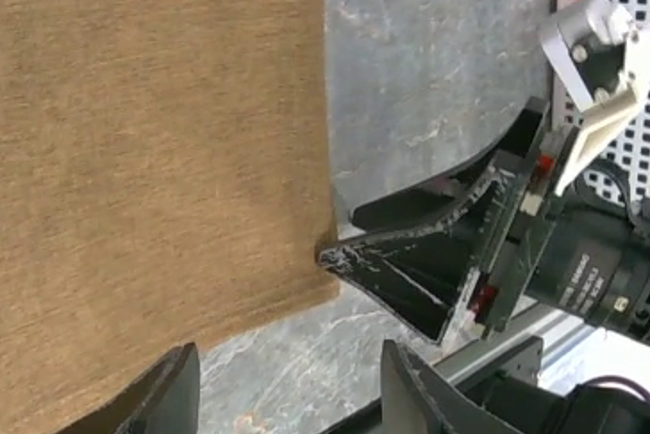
How far forward along the tool axis does the weave at 36,106 sit relative to the gripper's fingertips?
Looks like 13.2 centimeters.
Verify: TCP axis passes within 4 centimeters of the weave at 36,106. Yes or no?
no
